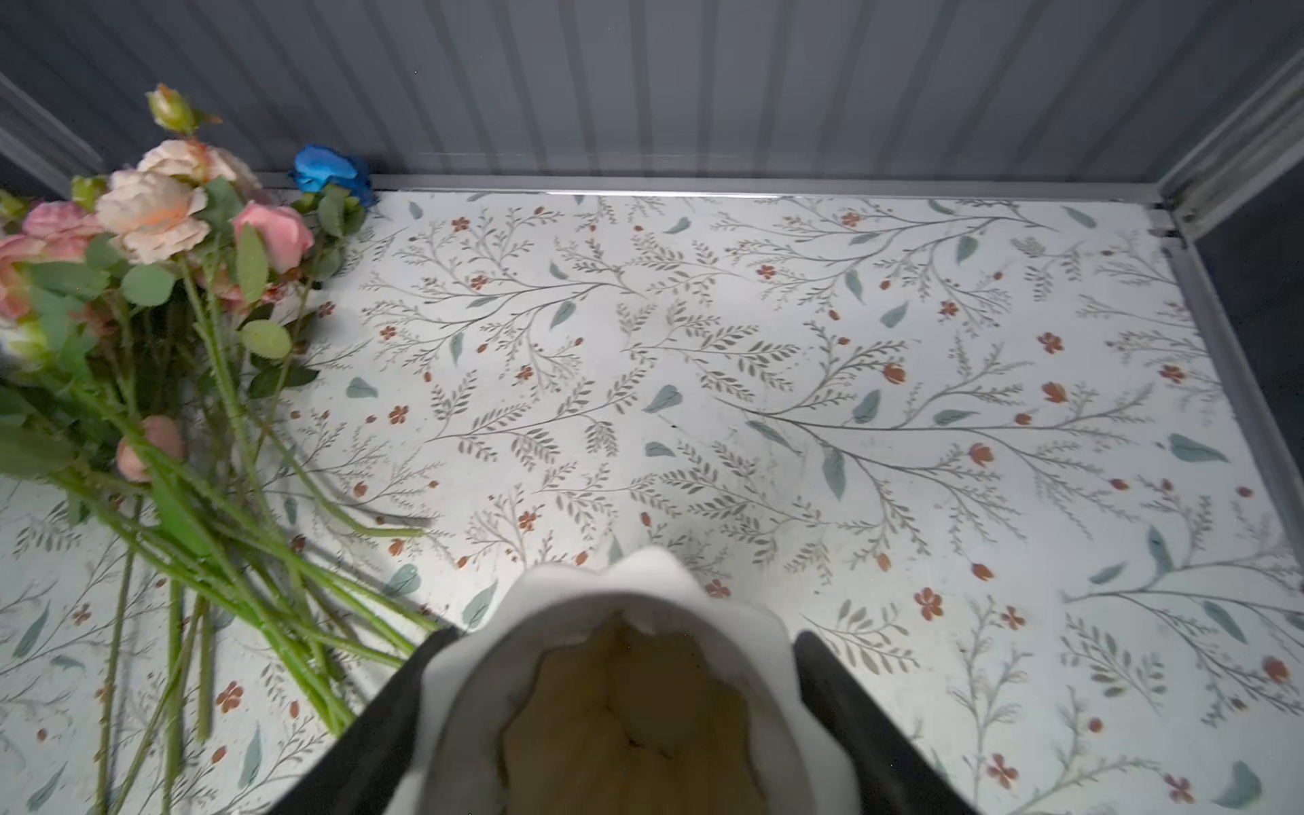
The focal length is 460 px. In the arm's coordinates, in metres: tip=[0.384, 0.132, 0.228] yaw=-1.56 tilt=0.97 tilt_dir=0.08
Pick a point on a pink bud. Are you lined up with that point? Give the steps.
Pink bud: pixel (160, 431)
Where the gripper would land, going straight down: (658, 662)
Gap right in the image ≈ -0.364 m
Gap up in the image ≈ 0.146 m
Image right, in the arm's axes = (cos(yaw), sin(yaw)) = (cos(-1.56), sin(-1.56)) = (0.011, -1.000)
Image up, in the arm's axes = (-sin(yaw), cos(yaw)) = (1.000, 0.011)
Move = gap right * image right + gap up * image up = -0.364 * (0.011, -1.000) + 0.146 * (1.000, 0.011) = (0.142, 0.366) m
New position = tip + move = (0.384, 0.132) + (0.142, 0.366) = (0.526, 0.498) m
Distance to move = sqrt(0.142^2 + 0.366^2) = 0.393 m
Lined up (within 0.02 m)? 0.393 >= 0.02, so no
